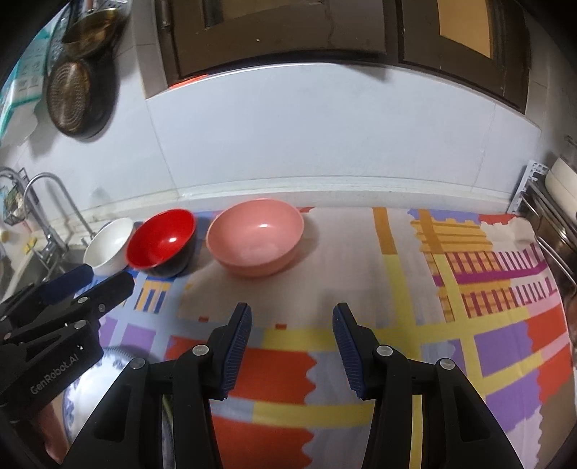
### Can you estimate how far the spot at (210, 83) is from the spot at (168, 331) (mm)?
Looks like 341 millimetres.

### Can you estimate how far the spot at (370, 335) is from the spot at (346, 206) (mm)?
Looks like 300 millimetres.

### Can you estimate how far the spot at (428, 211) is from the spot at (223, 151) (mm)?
Looks like 366 millimetres.

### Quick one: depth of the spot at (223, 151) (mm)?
318 millimetres, roughly.

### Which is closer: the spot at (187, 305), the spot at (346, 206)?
The spot at (187, 305) is the nearer one.

